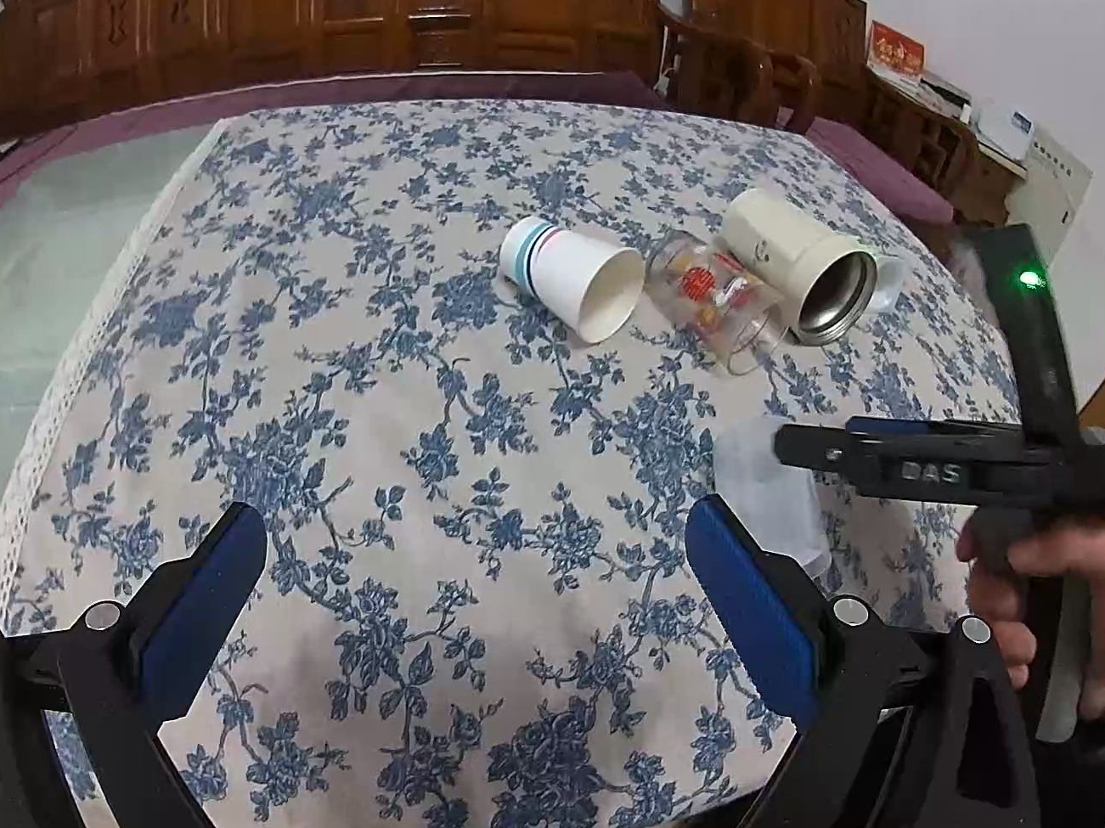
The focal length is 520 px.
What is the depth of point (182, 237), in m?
0.433
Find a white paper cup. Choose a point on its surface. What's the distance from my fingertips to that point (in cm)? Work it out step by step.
Where the fingertips would meet: at (476, 492), depth ≈ 13.1 cm
White paper cup: at (589, 279), depth ≈ 31.0 cm
Ahead = object depth - fingertip depth = 31.0 - 13.1 = 17.9 cm
Right of the fingertips ≈ 6.8 cm
Down from the fingertips ≈ -8.1 cm
Distance = √(ahead² + right² + down²) = √(17.9² + 6.8² + (-8.1)²) = 20.8 cm
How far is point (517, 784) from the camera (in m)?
0.167
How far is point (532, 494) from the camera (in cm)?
27.2
